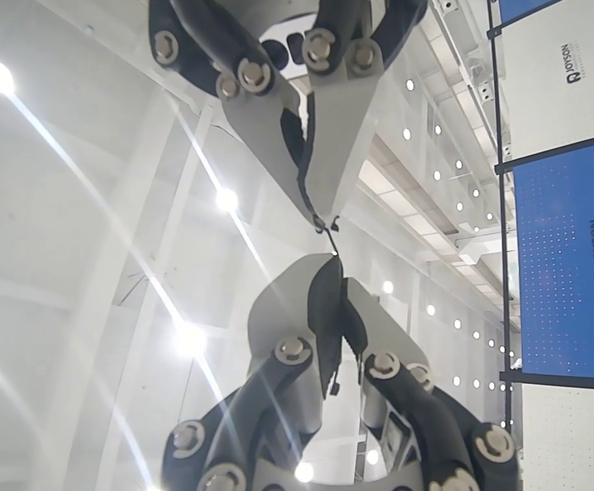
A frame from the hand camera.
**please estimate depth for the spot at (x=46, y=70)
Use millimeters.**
~3743mm

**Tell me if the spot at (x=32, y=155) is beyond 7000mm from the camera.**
no

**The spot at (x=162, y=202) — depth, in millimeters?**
~4356mm

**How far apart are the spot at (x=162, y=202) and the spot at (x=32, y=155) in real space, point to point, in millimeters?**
~1359mm

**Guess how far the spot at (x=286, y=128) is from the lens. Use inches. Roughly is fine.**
~4in

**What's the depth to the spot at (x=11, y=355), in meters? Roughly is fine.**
~3.31m

